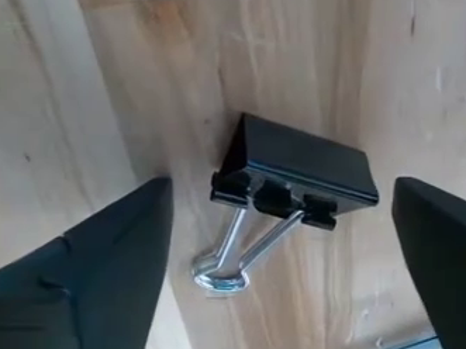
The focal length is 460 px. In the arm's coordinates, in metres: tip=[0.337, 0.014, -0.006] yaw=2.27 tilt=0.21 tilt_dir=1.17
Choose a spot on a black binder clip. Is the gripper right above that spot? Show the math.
Black binder clip: pixel (294, 186)
Spot straight below the gripper: (290, 194)
Offset right in the picture ≈ -0.002 m
Offset up in the picture ≈ 0.011 m
Picture right, in the arm's axes = (cos(yaw), sin(yaw)) = (cos(2.27), sin(2.27)) = (-0.644, 0.765)
Picture up, in the arm's axes = (-sin(yaw), cos(yaw)) = (-0.765, -0.644)
Move = offset right × picture right + offset up × picture up = -0.002 × (-0.644, 0.765) + 0.011 × (-0.765, -0.644) = (-0.007, -0.009) m
New position = tip + move = (0.337, 0.014) + (-0.007, -0.009) = (0.330, 0.005) m
Length of the move = √((-0.007)² + (-0.009)²) = 0.011 m
Lined up (within 0.02 m)? 0.011 < 0.02, so yes
